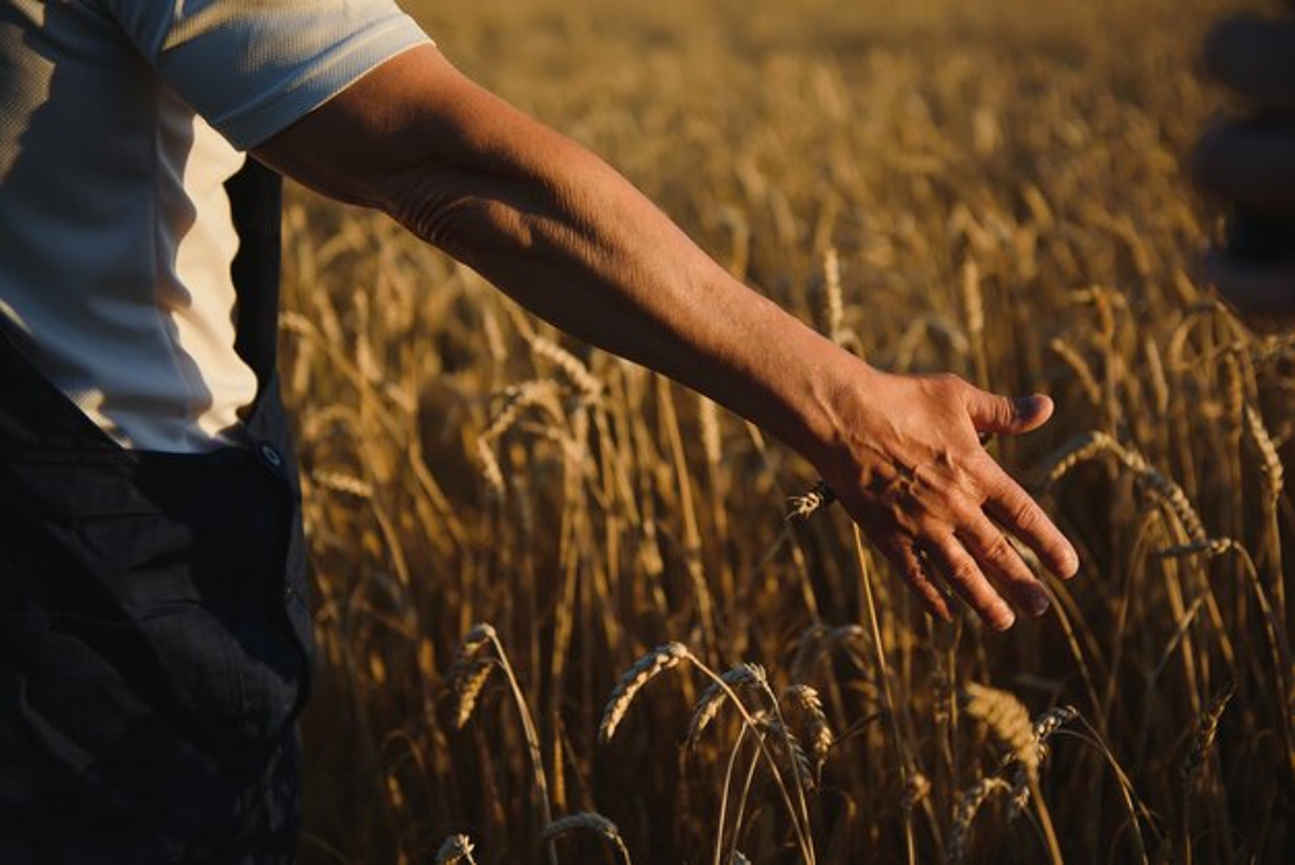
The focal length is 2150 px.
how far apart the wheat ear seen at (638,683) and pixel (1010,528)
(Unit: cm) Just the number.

27.4

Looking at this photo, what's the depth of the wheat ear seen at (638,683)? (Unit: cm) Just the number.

142.1

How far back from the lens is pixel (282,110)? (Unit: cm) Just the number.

128.8

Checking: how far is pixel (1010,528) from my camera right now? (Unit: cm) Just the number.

145.6

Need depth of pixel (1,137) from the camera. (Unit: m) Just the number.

1.376

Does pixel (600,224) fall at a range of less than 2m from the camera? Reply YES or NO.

YES

